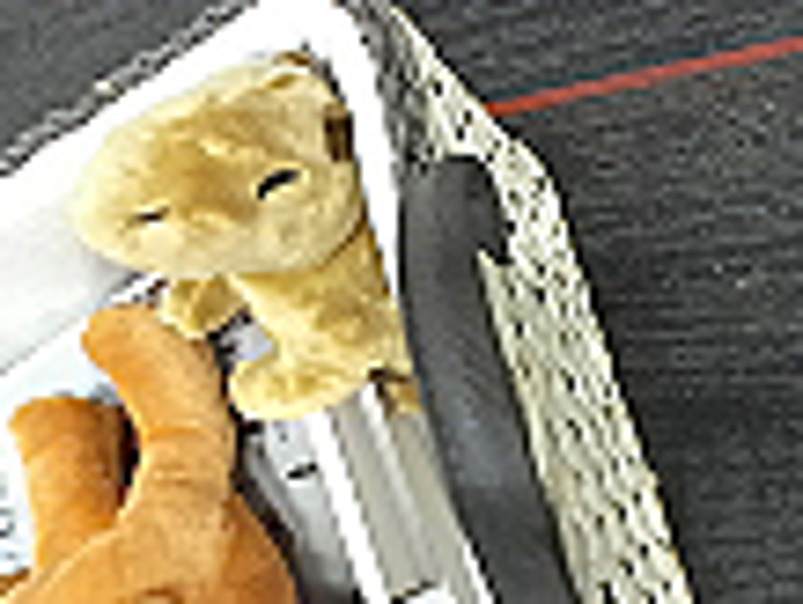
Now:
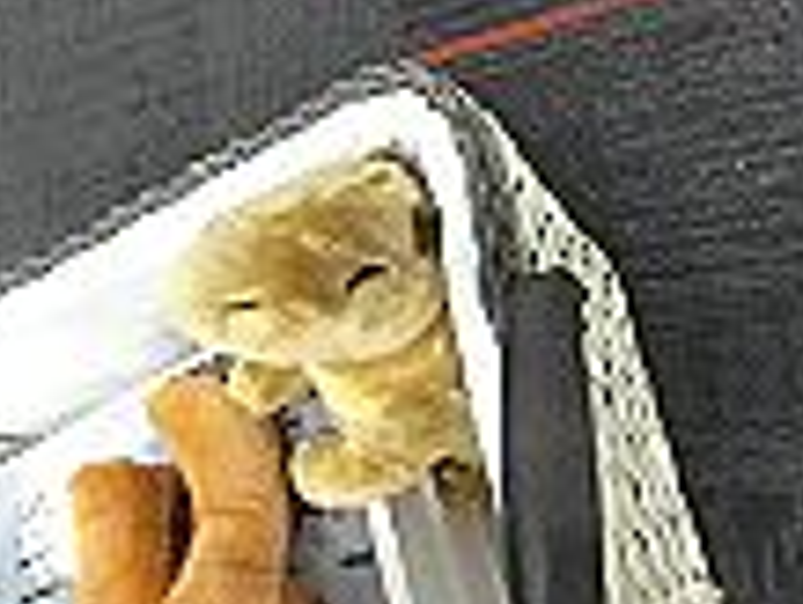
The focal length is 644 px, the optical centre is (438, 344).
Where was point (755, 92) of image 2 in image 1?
[735, 193]
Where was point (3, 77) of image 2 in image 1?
out of view
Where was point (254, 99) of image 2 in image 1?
hidden
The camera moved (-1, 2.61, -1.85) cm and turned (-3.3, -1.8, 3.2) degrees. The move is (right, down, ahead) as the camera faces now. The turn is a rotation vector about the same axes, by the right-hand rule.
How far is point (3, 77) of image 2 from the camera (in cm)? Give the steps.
In image 1: out of view, so can't triangulate
Depth: about 55.2 cm
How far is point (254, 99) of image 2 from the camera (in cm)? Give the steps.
In image 1: hidden, so can't triangulate
Depth: about 43.2 cm
